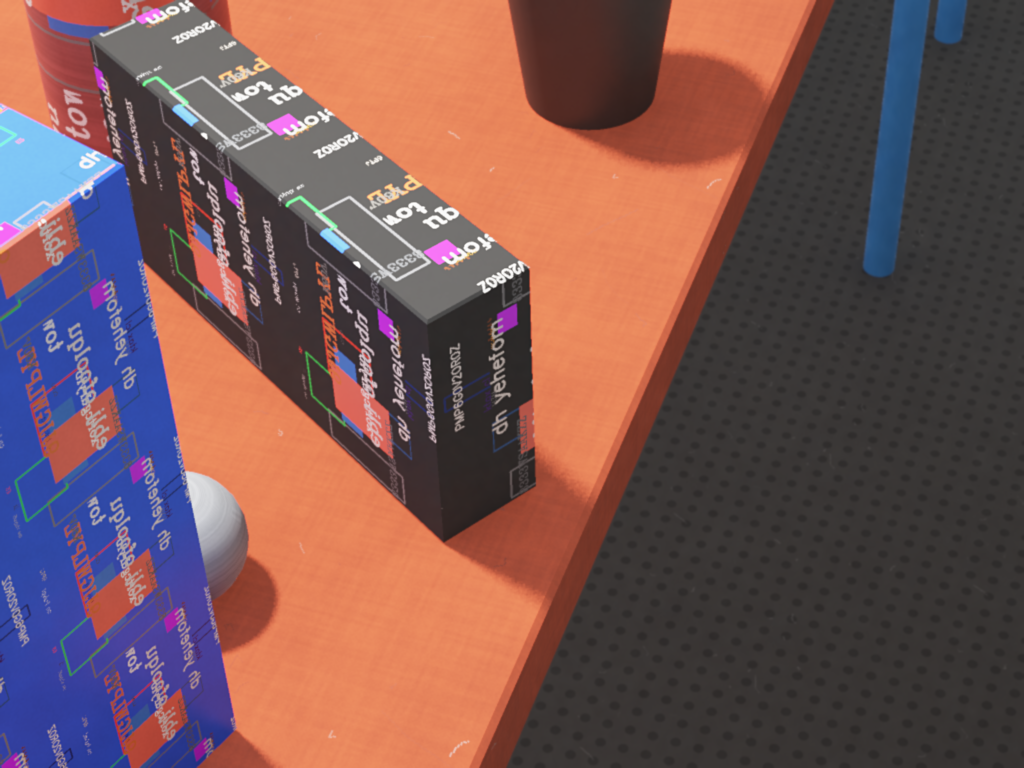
Input: Please tell me the depth of the box located at <325, 265> as seen from the camera.
(1) 210.3 centimetres (2) 111.3 centimetres (3) 58.9 centimetres
Output: 3
Input: Say how far pixel <132, 233> is from the box located at <325, 265>.
(1) 8.9 centimetres (2) 14.9 centimetres
Output: 2
Input: Distance from pixel <262, 180> to pixel <436, 467>?
(1) 9.8 centimetres (2) 16.9 centimetres
Output: 1
Input: Depth comparison between pixel <767, 87> and pixel <436, 467>: which is farther?
(1) pixel <767, 87> (2) pixel <436, 467>
Output: 1
Input: Need depth of pixel <262, 180> from the camera.
(1) 59.9 centimetres (2) 127.8 centimetres
Output: 1
Input: Could you estimate how far pixel <132, 233> is from the camera?
(1) 26.9 centimetres (2) 44.3 centimetres
Output: 2
Input: Depth to pixel <479, 247>, please.
(1) 57.5 centimetres (2) 27.5 centimetres
Output: 1
Input: Let me know the depth of pixel <323, 348>.
(1) 283.4 centimetres (2) 61.9 centimetres (3) 28.9 centimetres (4) 132.5 centimetres
Output: 2
